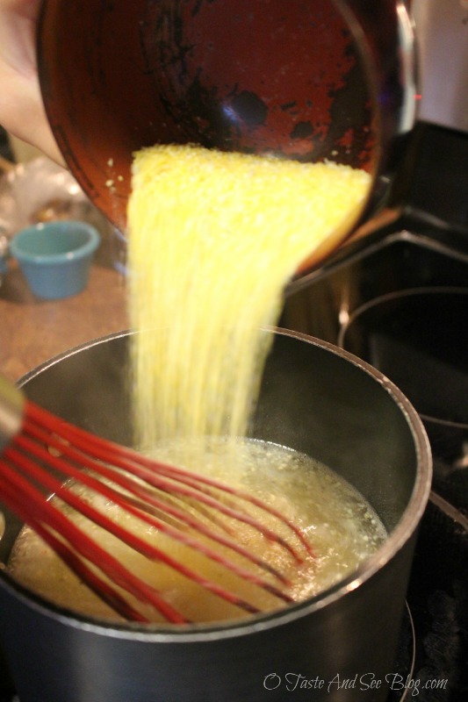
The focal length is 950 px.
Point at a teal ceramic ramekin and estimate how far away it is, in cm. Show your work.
Location: (55, 256)
Edges: (20, 268), (98, 243)
Span in the image = √((98 − 20)² + (268 − 243)²) = 82 px
Actual span ≈ 7.0 cm
Depth = focal length × actual span / span in the image = 950 × 7.0 / 82 = 81.1 cm
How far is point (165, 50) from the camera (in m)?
0.561
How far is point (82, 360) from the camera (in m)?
0.541
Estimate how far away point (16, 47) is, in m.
0.562
